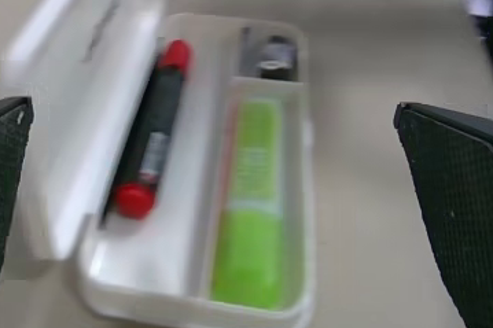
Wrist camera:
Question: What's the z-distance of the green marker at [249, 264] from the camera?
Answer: Around 207 mm.

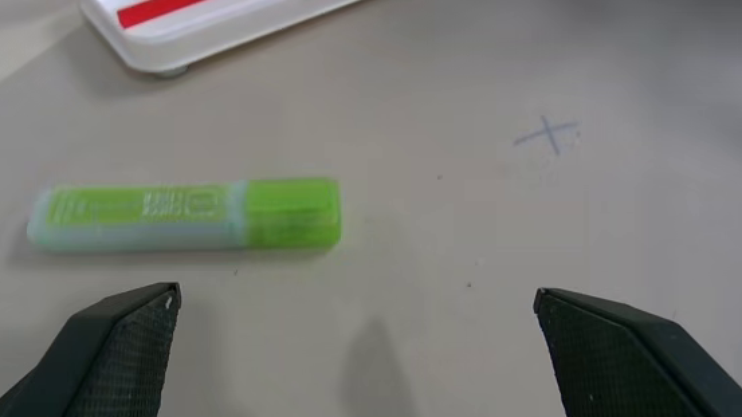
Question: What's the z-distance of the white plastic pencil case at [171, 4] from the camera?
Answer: Around 240 mm.

